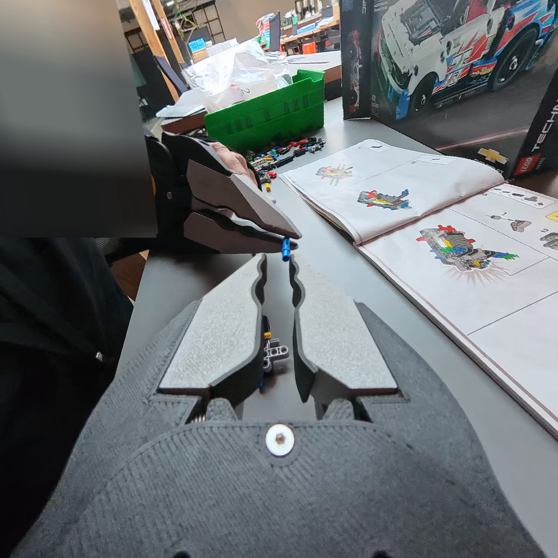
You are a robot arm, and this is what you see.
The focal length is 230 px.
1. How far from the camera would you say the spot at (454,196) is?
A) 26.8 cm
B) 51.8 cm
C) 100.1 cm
A) 26.8 cm
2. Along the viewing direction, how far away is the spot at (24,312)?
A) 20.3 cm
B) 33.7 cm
A) 20.3 cm
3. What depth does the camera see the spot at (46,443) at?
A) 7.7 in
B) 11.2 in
A) 7.7 in
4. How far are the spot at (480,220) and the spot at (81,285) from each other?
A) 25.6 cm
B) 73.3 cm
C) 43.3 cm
C) 43.3 cm
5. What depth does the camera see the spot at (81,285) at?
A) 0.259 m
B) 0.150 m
A) 0.259 m
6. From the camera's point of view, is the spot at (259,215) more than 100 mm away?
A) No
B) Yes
B) Yes
